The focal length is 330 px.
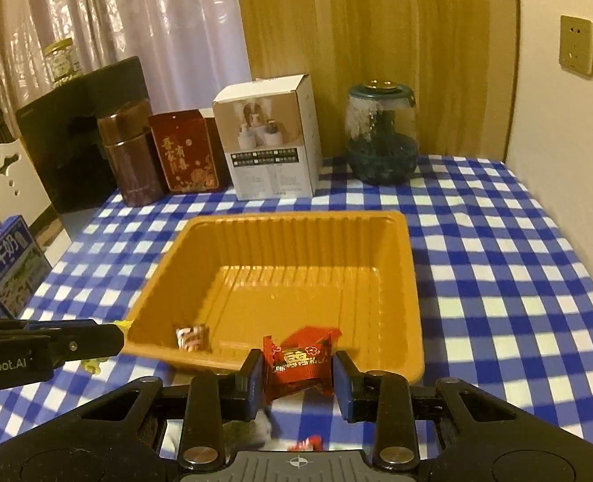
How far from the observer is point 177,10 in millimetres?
1144

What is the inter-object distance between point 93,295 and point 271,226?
0.28 m

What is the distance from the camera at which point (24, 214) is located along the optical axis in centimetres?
110.8

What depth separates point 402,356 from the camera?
24.1 centimetres

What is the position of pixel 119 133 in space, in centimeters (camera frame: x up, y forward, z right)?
(20.3, 52.9, -31.9)

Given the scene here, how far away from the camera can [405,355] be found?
232 mm

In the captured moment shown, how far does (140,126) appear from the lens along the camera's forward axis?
0.54 m

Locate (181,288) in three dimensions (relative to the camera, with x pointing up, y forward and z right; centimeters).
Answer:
(-5.3, 37.2, -13.4)

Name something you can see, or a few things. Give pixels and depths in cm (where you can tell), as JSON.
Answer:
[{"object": "orange plastic tray", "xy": [411, 281], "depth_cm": 28.6}, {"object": "red snack packet", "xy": [299, 358], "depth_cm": 13.3}, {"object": "small red-and-white candy", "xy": [192, 337], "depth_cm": 32.8}, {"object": "milk carton", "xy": [8, 264]}]

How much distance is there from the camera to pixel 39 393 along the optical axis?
11.37 inches

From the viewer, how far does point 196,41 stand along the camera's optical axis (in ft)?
4.09

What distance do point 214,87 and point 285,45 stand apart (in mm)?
997

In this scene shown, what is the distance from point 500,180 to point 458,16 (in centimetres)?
31.6

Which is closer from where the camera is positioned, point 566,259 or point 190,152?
point 566,259

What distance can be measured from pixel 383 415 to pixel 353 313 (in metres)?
0.29

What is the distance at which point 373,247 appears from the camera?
1.266ft

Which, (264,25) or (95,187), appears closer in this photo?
(264,25)
